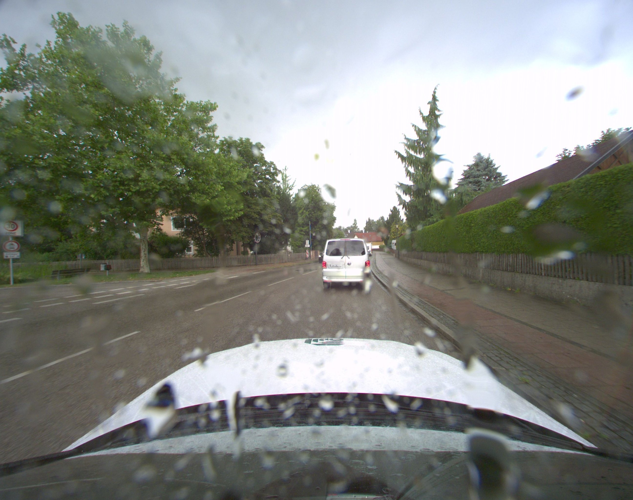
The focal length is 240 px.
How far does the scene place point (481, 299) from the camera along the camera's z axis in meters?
5.93

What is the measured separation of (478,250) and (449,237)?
7.46ft

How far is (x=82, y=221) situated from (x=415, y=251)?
22856mm

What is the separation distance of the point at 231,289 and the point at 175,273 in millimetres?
10955

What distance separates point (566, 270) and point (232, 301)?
848 cm

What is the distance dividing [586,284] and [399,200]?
17243mm

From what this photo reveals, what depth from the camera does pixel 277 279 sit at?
496 inches

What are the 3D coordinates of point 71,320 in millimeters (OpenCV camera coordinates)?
(-5711, 1636, 5430)

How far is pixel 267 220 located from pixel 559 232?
59.4 ft

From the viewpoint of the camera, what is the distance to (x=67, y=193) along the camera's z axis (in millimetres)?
11796

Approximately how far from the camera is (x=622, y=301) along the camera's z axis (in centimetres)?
421

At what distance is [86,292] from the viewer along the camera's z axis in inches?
370

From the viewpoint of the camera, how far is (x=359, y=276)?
853 cm

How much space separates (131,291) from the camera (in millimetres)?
9680

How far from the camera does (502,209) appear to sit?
722cm

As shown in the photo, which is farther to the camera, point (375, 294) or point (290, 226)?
point (290, 226)

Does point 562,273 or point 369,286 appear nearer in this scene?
point 562,273

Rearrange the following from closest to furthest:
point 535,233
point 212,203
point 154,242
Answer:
point 535,233 < point 212,203 < point 154,242

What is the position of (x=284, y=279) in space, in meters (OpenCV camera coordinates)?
(-1.87, 1.59, 12.32)

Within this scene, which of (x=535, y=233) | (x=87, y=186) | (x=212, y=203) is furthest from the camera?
(x=212, y=203)

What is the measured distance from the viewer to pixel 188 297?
8039 mm

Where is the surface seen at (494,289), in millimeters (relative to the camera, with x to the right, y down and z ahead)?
(5143, 1206, 7010)
